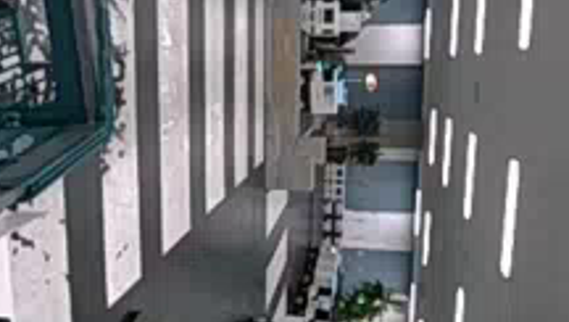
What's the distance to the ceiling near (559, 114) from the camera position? Along the camera's viewing axis, the ceiling near (559, 114) is 16.3ft out.
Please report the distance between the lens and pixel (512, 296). From the look of it, pixel (512, 296) is 19.9ft from the camera.
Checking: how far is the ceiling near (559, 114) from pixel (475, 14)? Straight-line distance, the ceiling near (559, 114) to pixel (475, 14): 13.0ft.
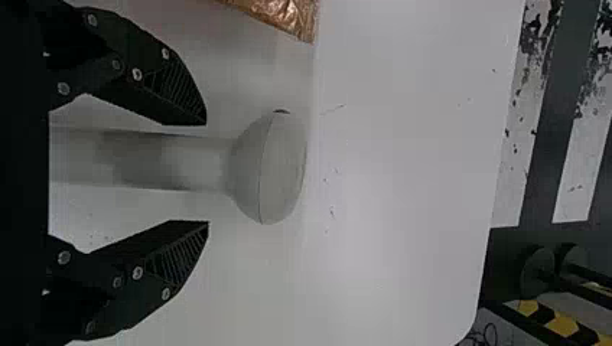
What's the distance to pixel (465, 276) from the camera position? Along the camera's viewing axis, pixel (465, 276) is 1.2ft out.
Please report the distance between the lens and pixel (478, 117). From the look of it, pixel (478, 117) is 1.1ft from the camera.
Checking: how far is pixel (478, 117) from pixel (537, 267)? Straight-line distance, pixel (478, 117) to pixel (537, 267): 6.3ft.
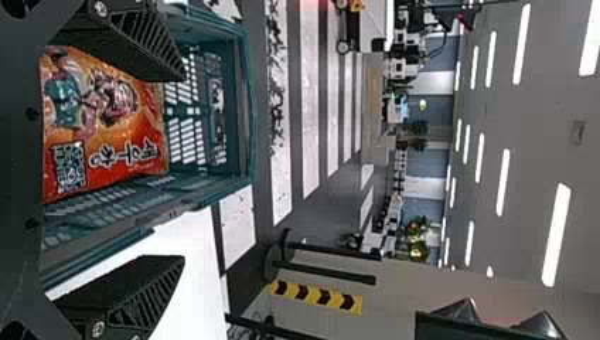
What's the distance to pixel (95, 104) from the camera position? Along the camera's viewing axis, pixel (95, 104) is 1.1ft out.
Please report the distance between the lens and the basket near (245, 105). From the look of it, the basket near (245, 105) is 1.3ft from the camera.
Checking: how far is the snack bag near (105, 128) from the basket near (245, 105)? Straight-line distance, the snack bag near (105, 128) to the basket near (245, 105): 0.5ft.
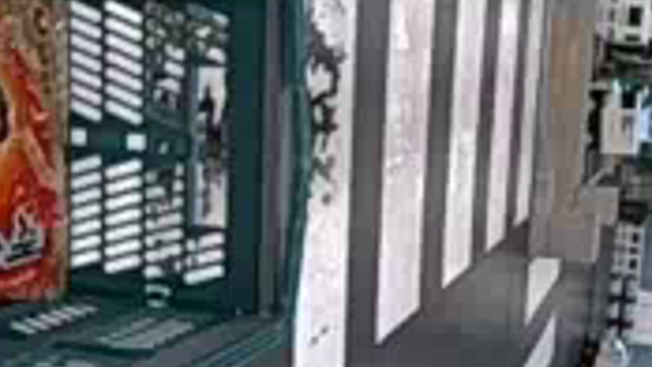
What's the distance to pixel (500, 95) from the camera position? Along the camera's viewing axis, pixel (500, 95) is 16.2ft out.
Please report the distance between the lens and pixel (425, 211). From the look of it, pixel (425, 211) is 12.3ft from the camera.
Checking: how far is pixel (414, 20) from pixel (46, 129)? Straight-line distance, pixel (414, 20) to pixel (46, 129): 10.0ft.
